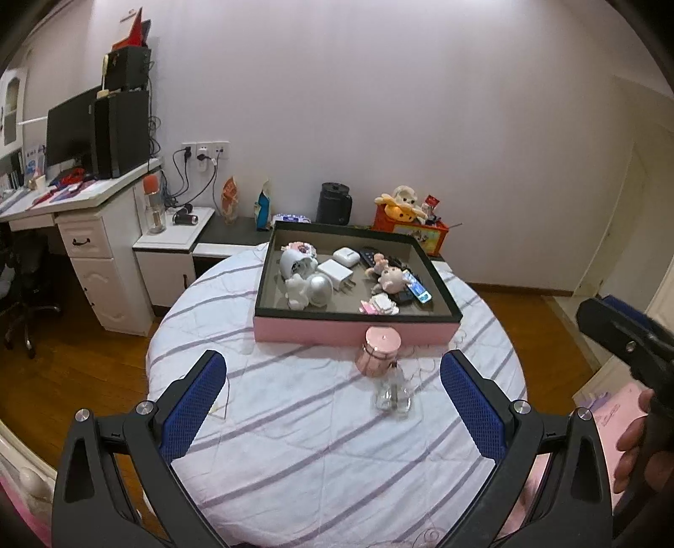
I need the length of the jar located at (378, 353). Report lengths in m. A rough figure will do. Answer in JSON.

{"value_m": 0.07}

